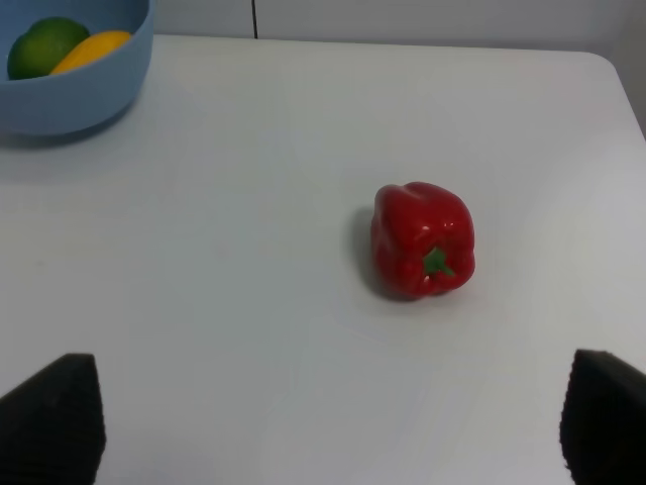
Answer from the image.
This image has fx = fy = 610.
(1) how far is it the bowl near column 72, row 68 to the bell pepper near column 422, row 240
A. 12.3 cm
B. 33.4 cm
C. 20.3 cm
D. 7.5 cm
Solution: B. 33.4 cm
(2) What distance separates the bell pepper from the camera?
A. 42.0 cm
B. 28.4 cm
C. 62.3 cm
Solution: A. 42.0 cm
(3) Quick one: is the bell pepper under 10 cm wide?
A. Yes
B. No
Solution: A. Yes
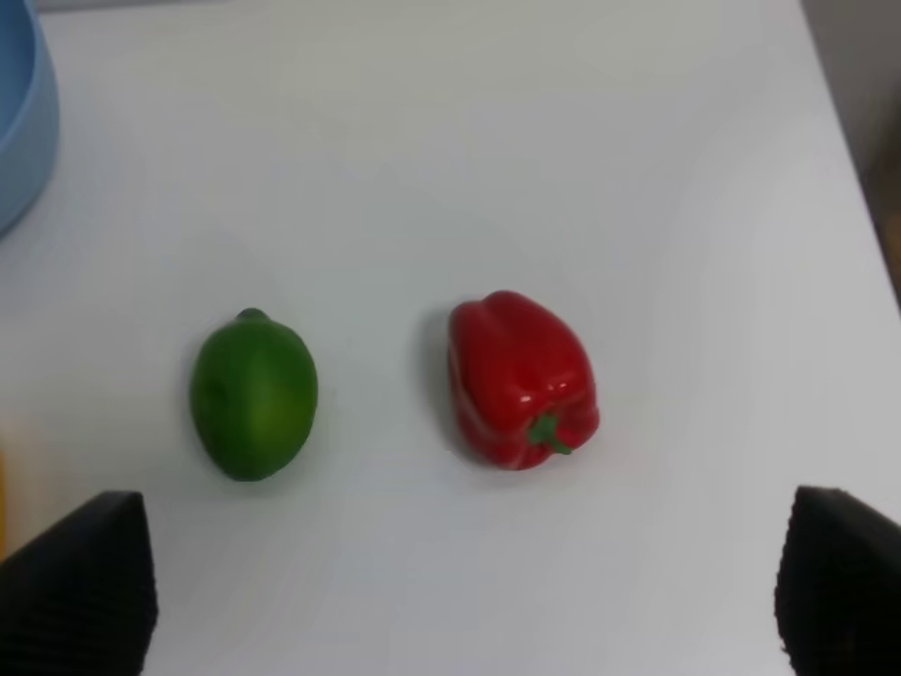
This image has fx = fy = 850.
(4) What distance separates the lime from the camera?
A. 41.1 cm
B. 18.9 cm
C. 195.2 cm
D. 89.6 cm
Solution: A. 41.1 cm
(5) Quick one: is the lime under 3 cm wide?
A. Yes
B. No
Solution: B. No
